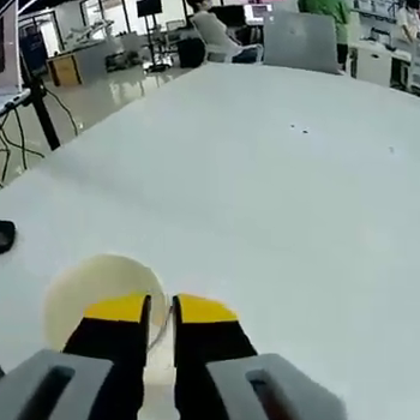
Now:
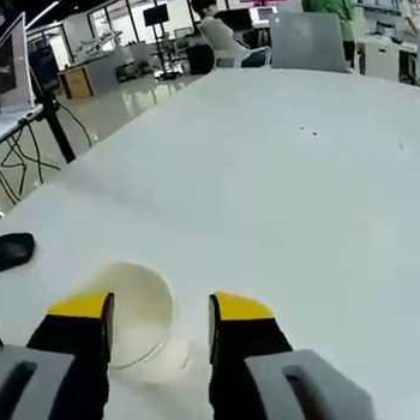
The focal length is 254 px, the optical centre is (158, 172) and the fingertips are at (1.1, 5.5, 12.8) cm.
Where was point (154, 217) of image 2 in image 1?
[141, 208]
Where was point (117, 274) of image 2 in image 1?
[105, 266]
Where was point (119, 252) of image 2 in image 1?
[106, 244]
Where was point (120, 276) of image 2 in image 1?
[109, 269]
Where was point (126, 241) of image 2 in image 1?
[112, 232]
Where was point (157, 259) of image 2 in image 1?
[145, 252]
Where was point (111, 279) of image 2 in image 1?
[103, 272]
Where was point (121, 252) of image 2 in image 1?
[109, 244]
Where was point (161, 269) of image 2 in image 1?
[149, 263]
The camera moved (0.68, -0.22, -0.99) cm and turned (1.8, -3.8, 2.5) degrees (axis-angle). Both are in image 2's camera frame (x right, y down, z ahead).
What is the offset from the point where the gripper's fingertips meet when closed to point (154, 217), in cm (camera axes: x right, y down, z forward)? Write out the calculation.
In image 1: (141, 208)
Lens distortion: small
Corrected for the turn = (141, 208) rotated by (-1.8, 3.8, -2.5) degrees = (160, 216)
Shift in x = 160 − 154 = 6 px, too small to triangulate
Estimated depth ≈ 36.3 cm
Right of the camera = (x − centre x) × depth ÷ focal length = (154 − 158) × 36.3 ÷ 254 = -0.6 cm
Down from the camera = (y − centre y) × depth ÷ focal length = (217 − 172) × 36.3 ÷ 254 = 6.4 cm
From the fingertips = (right, down, depth) − fingertips = (-0.6, 6.4, 36.3) − (1.1, 5.5, 12.8) = (-1.7, 0.9, 23.5) cm
Would closing now pinch that exact spot? no
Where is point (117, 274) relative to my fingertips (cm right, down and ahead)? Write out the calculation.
In image 1: (105, 266)
Lens distortion: small
Corrected for the turn = (105, 266) rotated by (-1.8, 3.8, -2.5) degrees = (126, 276)
Shift in x = 126 − 117 = 9 px, too small to triangulate
Estimated depth ≈ 13.5 cm
Right of the camera ≈ -2.4 cm
Down from the camera ≈ 5.8 cm
From the fingertips = (right, down, depth) − fingertips = (-2.4, 5.8, 13.5) − (1.1, 5.5, 12.8) = (-3.5, 0.3, 0.7) cm
Would closing now pinch that exact spot? maybe
